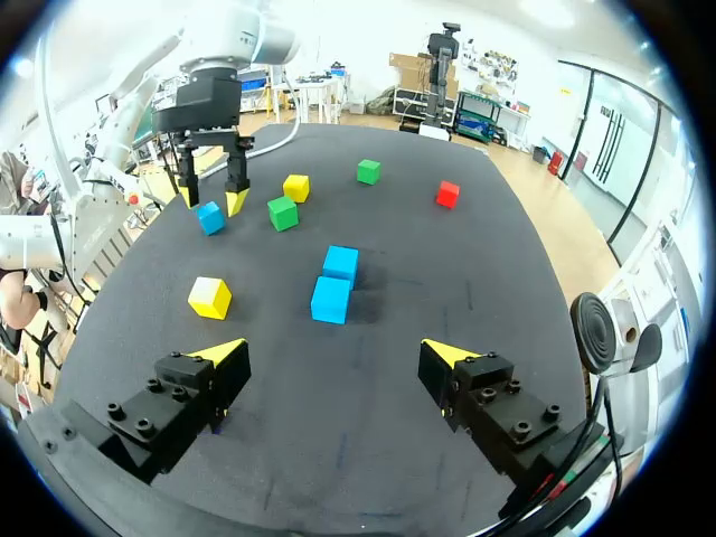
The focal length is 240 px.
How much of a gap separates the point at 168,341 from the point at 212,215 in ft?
0.560

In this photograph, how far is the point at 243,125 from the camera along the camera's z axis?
10.112 feet

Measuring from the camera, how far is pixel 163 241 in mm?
281

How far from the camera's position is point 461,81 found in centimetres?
279.2

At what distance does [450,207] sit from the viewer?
344 millimetres

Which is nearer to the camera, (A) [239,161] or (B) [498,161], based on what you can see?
(A) [239,161]

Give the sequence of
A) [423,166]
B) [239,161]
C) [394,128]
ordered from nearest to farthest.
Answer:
1. [239,161]
2. [423,166]
3. [394,128]

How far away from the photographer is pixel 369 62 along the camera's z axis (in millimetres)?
2800

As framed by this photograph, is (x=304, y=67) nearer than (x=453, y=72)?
No

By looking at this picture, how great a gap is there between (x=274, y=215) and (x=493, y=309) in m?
0.281

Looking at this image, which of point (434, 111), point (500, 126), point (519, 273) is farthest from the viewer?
point (500, 126)

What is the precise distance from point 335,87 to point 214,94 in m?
3.210

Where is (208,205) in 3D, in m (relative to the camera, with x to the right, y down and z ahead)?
(-0.186, -0.076, 0.285)

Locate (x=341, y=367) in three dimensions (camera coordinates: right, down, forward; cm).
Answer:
(-0.1, 9.1, 18.6)

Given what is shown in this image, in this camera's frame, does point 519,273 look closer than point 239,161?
No

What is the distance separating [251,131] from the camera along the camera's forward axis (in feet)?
9.359

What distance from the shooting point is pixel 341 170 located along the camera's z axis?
410 millimetres

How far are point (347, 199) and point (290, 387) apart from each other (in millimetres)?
268

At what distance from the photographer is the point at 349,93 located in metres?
3.249

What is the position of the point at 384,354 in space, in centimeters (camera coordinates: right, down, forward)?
(3.7, 8.3, 19.4)

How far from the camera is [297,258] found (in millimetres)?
266

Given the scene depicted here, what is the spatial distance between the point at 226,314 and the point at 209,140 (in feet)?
0.659

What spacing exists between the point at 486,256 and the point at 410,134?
460 millimetres
